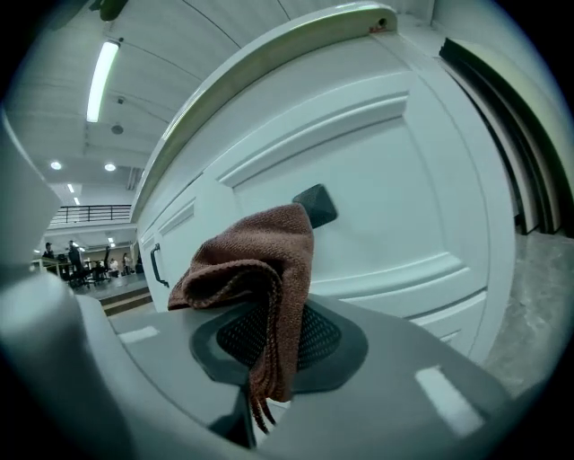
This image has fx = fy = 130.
**Can you tell how far the cloth is from the camera? Use mm. Format: JSON**
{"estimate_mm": 79}

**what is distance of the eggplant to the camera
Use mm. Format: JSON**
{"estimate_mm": null}

**depth of the surface at (347, 116)
Use mm. Format: JSON**
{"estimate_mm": 95}

